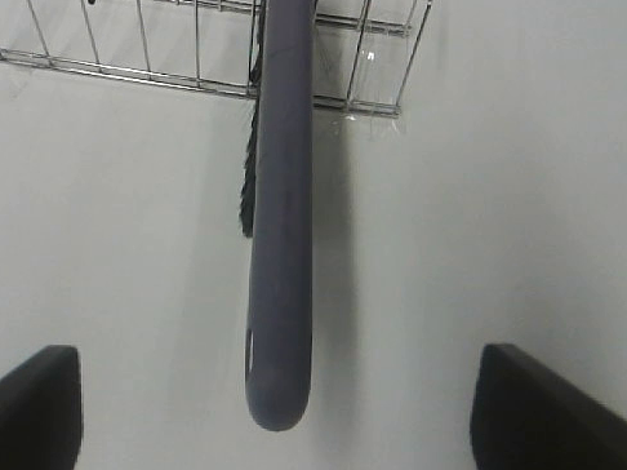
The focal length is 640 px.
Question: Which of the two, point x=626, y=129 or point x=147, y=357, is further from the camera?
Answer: point x=626, y=129

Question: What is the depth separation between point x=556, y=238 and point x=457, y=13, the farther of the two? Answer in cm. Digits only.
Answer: 7.6

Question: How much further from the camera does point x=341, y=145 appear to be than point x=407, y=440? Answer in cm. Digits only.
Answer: 8.0

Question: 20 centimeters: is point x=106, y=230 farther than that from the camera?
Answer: Yes.

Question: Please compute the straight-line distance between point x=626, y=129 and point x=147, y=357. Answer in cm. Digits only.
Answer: 37.7

